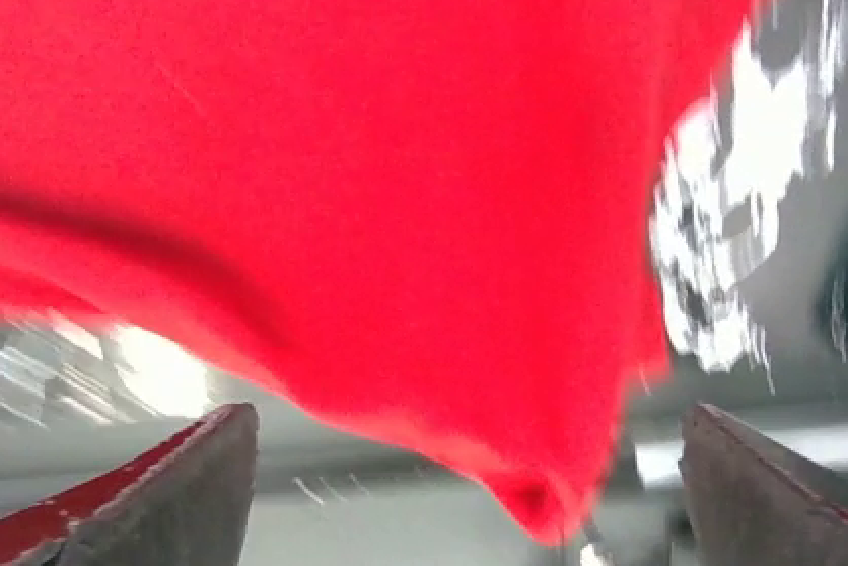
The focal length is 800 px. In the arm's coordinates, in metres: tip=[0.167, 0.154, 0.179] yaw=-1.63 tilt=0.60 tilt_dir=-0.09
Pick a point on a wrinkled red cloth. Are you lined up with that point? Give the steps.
Wrinkled red cloth: at (311, 106)
Where the gripper would land if lowered vertically: (459, 257)
Error right in the picture ≈ -0.052 m
Error up in the picture ≈ 0.057 m
Picture right, in the arm's axes = (cos(yaw), sin(yaw)) = (cos(-1.63), sin(-1.63)) = (-0.059, -0.998)
Picture up, in the arm's axes = (-sin(yaw), cos(yaw)) = (0.998, -0.059)
Move = error right × picture right + error up × picture up = -0.052 × (-0.059, -0.998) + 0.057 × (0.998, -0.059) = (0.060, 0.049) m
Goal = tip + move = (0.167, 0.154) + (0.060, 0.049) = (0.227, 0.203) m
Distance to move = √(0.060² + 0.049²) = 0.077 m
Lined up (within 0.02 m)? 0.077 ≥ 0.02, so no
